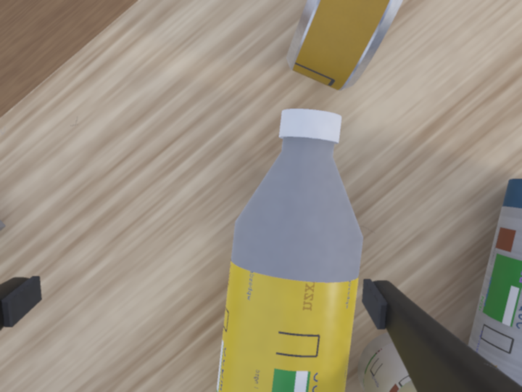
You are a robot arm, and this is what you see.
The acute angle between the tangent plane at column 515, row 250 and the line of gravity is 16 degrees.
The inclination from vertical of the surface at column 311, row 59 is 20 degrees.
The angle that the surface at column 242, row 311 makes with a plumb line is 43 degrees.
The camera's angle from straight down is 3 degrees.
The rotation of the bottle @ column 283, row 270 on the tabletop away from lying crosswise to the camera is 84 degrees.
